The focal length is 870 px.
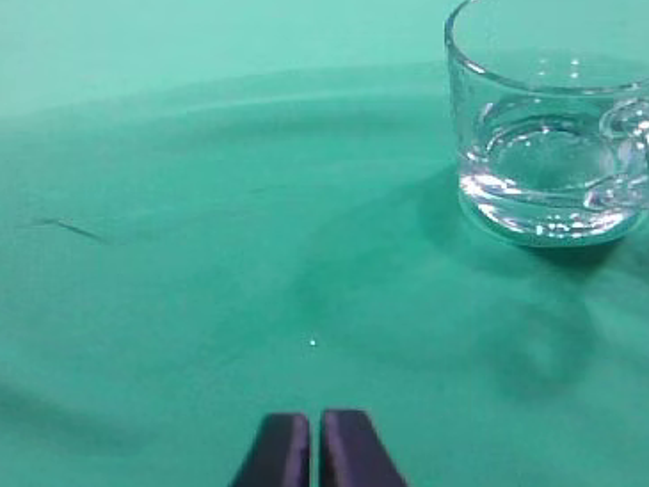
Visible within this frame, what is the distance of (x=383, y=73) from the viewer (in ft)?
1.331

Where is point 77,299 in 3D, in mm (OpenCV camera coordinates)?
(-86, 19, 301)

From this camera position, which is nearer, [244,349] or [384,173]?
[244,349]

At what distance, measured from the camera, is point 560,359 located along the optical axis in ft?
0.891

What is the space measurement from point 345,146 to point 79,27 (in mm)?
182

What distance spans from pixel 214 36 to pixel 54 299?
0.191 meters

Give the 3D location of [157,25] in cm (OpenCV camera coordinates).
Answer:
(-8.7, -11.3, 45.4)

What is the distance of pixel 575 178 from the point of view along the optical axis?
28.8 centimetres

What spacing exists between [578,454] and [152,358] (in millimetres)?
132

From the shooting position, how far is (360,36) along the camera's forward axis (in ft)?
1.421

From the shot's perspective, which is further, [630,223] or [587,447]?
[630,223]

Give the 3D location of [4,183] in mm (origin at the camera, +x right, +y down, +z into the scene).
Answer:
(-131, -24, 355)

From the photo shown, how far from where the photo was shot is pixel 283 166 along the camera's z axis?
0.356 m

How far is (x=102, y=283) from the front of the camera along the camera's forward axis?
0.307 m

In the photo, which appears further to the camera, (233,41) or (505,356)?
(233,41)

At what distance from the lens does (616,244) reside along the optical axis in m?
0.309

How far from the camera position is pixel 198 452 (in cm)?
25.1

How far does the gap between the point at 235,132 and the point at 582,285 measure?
160mm

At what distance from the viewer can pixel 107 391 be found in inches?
10.62

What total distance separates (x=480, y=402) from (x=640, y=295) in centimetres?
7.1

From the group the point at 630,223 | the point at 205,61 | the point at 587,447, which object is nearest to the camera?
the point at 587,447

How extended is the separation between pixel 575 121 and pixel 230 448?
0.472 ft

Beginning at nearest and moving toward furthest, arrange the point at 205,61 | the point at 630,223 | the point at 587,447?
1. the point at 587,447
2. the point at 630,223
3. the point at 205,61
